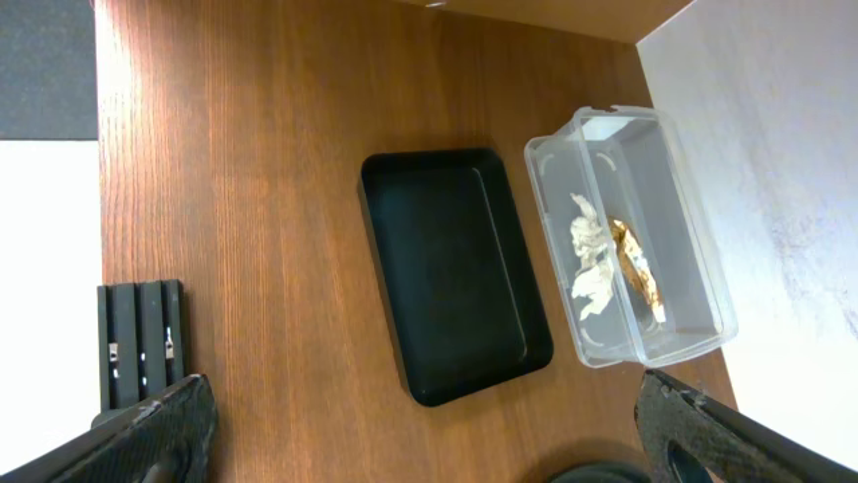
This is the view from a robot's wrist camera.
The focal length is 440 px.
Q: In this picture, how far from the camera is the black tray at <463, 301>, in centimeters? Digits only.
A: 51.1
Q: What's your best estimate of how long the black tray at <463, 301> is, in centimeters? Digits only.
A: 28.0
